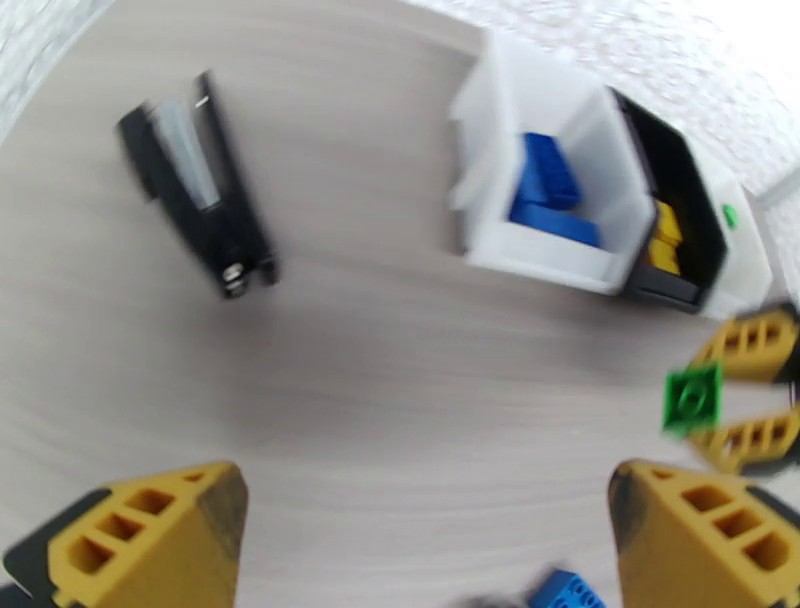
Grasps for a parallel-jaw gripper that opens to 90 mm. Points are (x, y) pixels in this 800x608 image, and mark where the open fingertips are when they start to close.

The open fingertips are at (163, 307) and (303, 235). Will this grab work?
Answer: No

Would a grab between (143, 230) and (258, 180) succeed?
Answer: Yes

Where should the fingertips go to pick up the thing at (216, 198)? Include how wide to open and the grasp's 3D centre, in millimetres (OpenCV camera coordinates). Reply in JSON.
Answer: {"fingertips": [[140, 220], [251, 168]], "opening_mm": 76, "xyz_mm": [-130, -58, 212]}

